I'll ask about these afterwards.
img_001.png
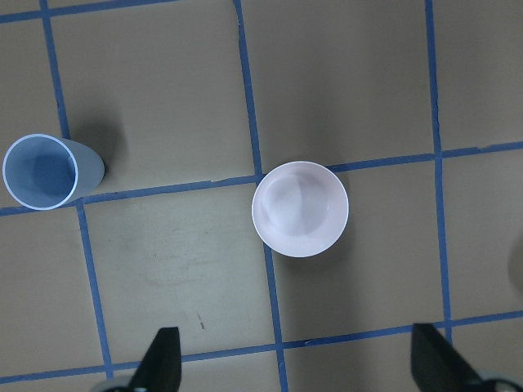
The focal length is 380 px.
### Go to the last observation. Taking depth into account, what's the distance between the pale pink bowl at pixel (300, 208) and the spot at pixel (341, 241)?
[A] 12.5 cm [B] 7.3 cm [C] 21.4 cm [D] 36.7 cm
[B] 7.3 cm

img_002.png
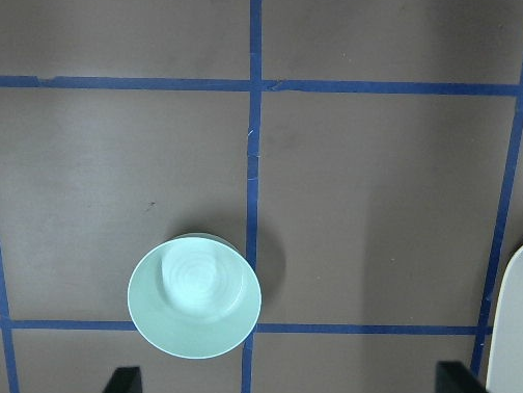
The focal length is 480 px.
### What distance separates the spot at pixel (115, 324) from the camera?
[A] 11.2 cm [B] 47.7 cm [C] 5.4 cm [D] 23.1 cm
[B] 47.7 cm

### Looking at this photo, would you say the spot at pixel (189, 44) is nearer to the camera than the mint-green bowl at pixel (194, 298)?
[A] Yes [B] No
[A] Yes

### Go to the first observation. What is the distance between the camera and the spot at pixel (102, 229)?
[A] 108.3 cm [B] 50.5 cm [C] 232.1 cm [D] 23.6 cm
[B] 50.5 cm

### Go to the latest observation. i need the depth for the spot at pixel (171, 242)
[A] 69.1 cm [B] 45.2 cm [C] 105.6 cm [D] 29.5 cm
[B] 45.2 cm

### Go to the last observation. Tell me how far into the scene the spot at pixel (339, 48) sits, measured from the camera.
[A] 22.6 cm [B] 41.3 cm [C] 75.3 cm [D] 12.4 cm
[B] 41.3 cm

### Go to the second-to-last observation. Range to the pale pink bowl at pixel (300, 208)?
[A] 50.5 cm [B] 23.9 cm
[A] 50.5 cm

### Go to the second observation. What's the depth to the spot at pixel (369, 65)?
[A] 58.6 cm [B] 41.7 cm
[B] 41.7 cm

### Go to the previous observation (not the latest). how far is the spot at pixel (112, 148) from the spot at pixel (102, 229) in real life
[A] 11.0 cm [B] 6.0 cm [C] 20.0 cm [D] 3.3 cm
[A] 11.0 cm

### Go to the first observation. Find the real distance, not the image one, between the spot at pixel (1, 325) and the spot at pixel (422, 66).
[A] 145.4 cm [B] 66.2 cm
[B] 66.2 cm

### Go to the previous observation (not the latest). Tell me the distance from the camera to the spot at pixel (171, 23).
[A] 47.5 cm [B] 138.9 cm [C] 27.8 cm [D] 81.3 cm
[A] 47.5 cm

